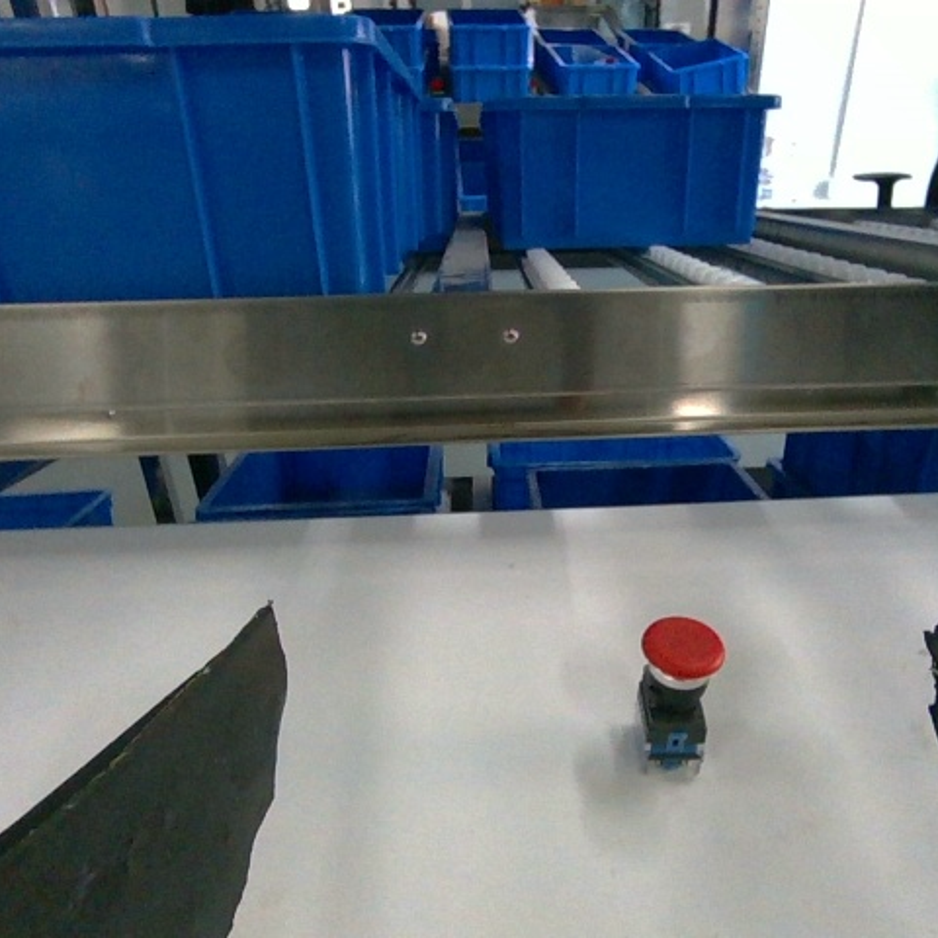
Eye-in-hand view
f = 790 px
* **gap fingertips the red button at pixel column 677, row 688:** 0.274 m.
